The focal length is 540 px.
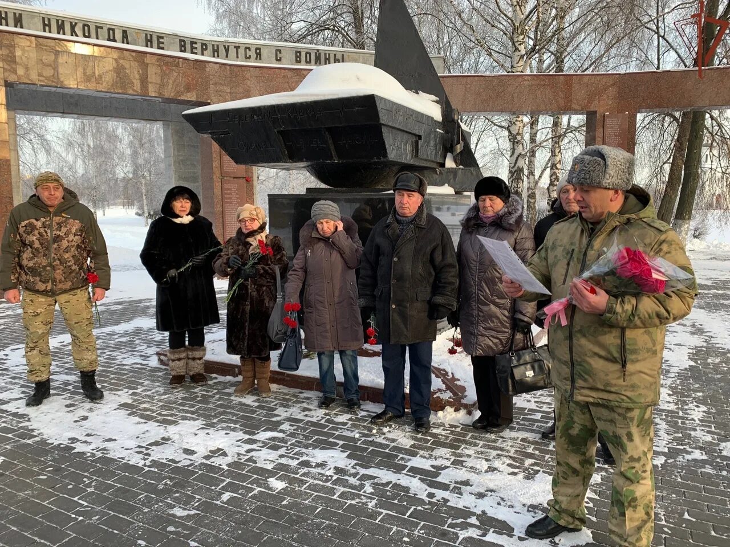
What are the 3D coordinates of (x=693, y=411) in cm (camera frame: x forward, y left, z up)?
(429, -259, -109)

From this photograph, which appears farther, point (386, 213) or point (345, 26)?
point (345, 26)

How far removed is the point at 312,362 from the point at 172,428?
5.06 feet

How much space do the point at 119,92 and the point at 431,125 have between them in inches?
322

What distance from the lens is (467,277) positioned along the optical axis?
384cm

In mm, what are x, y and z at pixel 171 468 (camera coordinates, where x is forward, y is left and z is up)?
(3365, 1194, -1208)

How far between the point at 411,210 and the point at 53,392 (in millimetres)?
3566

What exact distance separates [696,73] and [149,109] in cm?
1317

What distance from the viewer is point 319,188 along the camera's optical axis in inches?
237

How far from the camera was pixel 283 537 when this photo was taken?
2635 mm

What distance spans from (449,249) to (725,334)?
5237 mm

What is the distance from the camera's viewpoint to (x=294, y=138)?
17.5ft

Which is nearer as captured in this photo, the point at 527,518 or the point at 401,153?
the point at 527,518

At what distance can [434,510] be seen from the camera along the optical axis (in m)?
2.85

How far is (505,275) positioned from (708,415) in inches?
111

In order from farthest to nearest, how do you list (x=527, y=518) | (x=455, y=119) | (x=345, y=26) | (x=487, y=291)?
(x=345, y=26) > (x=455, y=119) > (x=487, y=291) > (x=527, y=518)

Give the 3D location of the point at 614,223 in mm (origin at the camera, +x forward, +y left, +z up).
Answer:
(2260, -1036, 207)

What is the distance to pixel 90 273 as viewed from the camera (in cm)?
460

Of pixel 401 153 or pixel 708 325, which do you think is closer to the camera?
pixel 401 153

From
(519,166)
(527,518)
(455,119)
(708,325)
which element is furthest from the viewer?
(519,166)

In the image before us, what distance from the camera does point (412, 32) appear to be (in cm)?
604

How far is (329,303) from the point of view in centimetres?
428

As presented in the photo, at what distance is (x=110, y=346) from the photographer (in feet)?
21.4
